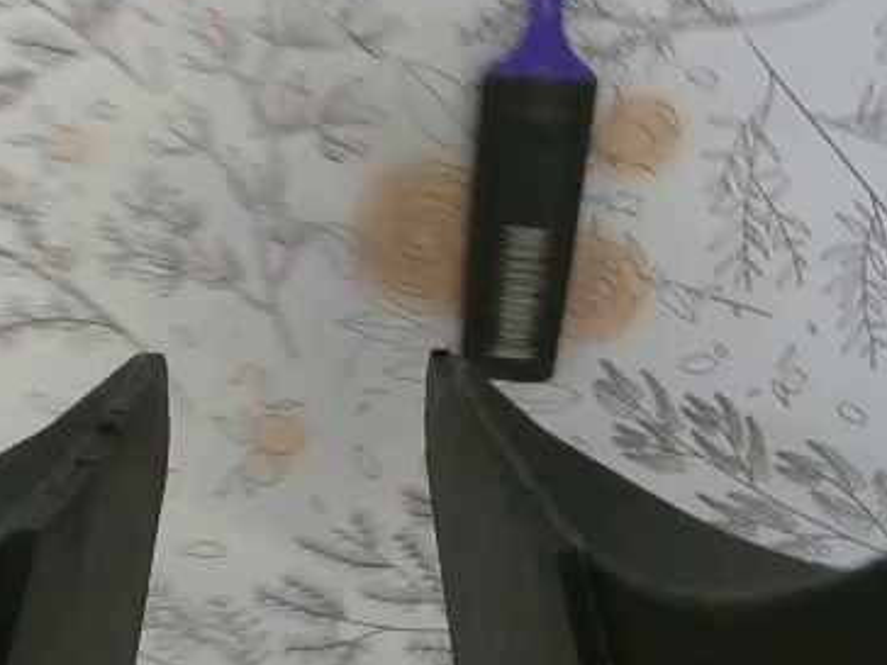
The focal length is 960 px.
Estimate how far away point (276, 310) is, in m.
0.25
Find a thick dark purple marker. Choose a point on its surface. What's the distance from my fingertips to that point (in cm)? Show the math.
Where the fingertips would meet: at (296, 375), depth ≈ 14.9 cm
Thick dark purple marker: at (539, 88), depth ≈ 21.9 cm
Ahead = object depth − fingertip depth = 21.9 − 14.9 = 7.0 cm
Right of the fingertips ≈ 5.5 cm
Down from the fingertips ≈ -5.6 cm
Total distance = √(ahead² + right² + down²) = √(7.0² + 5.5² + (-5.6)²) = 10.5 cm
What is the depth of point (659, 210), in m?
0.23
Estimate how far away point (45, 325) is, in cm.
25.5
